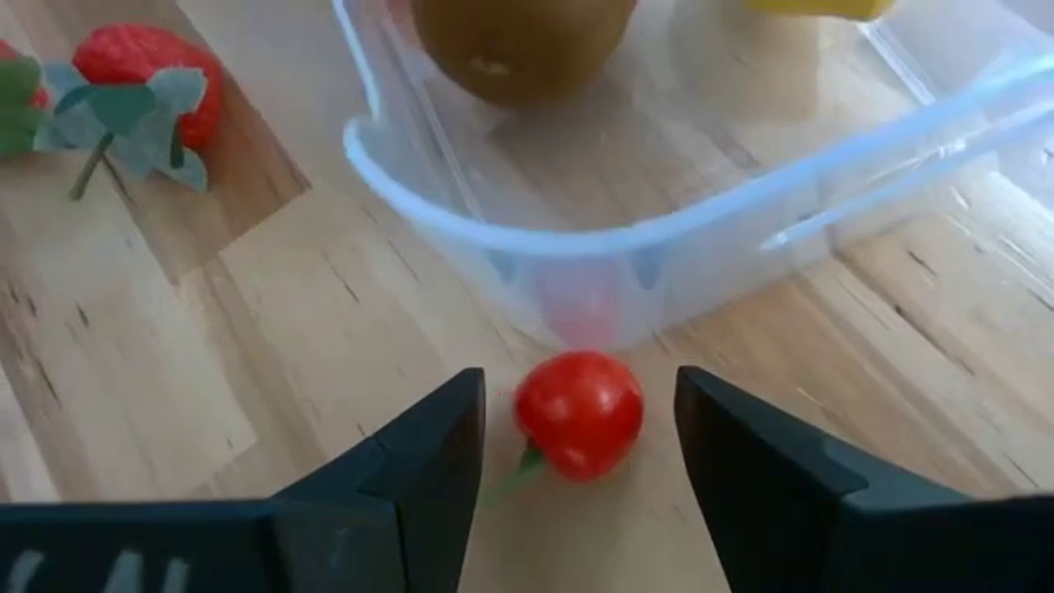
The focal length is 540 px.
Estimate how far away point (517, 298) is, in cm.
13.1
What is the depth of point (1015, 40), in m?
0.15
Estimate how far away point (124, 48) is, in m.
0.13
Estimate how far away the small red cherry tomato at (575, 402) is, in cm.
10.7
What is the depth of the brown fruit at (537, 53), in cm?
11.6
